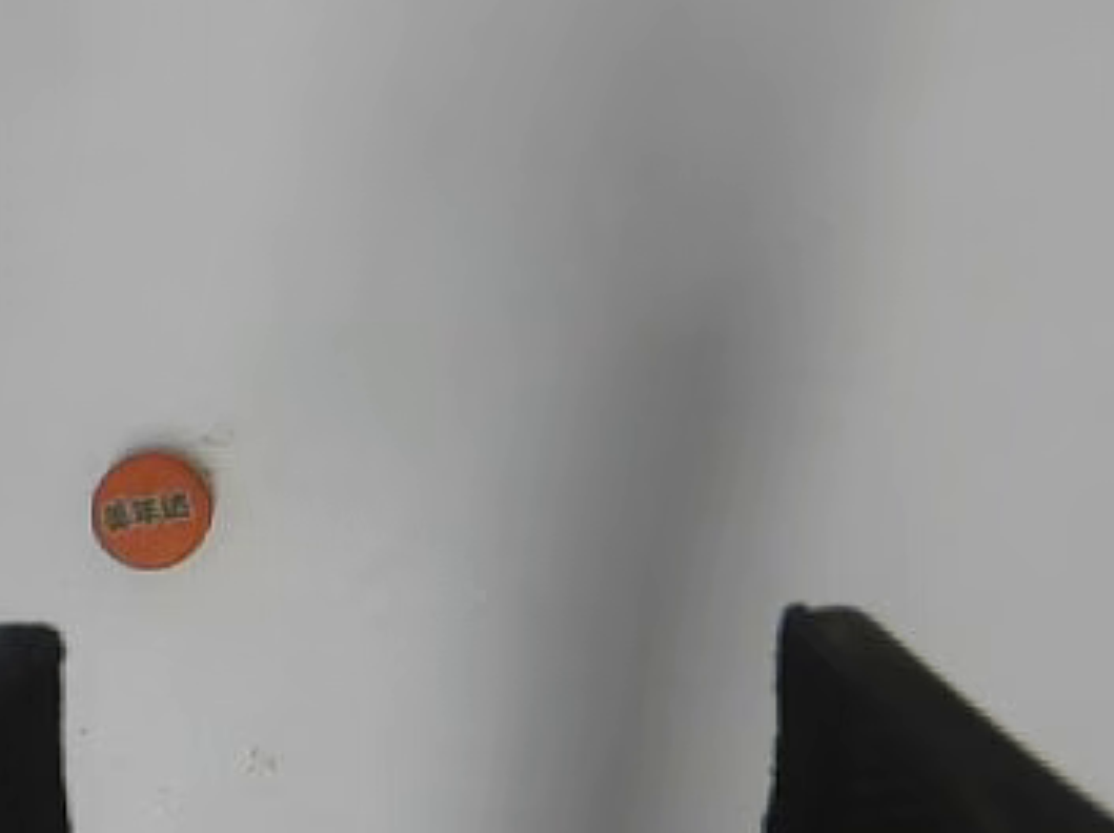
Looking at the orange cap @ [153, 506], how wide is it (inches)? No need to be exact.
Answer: Looks like 1 inch.
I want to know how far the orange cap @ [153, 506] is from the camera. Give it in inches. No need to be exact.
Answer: Close to 15 inches.
